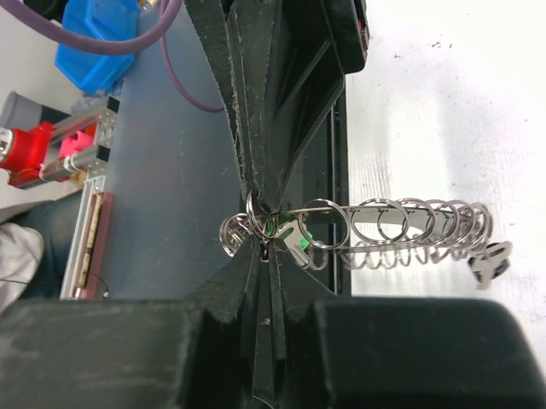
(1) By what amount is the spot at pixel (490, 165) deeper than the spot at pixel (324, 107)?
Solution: roughly 15.4 centimeters
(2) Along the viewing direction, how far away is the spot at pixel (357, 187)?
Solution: roughly 38.1 centimeters
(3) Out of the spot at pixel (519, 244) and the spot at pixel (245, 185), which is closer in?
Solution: the spot at pixel (245, 185)
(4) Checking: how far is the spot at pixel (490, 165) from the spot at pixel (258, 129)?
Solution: roughly 28.1 centimeters
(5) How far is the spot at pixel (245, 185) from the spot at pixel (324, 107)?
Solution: roughly 5.6 centimeters
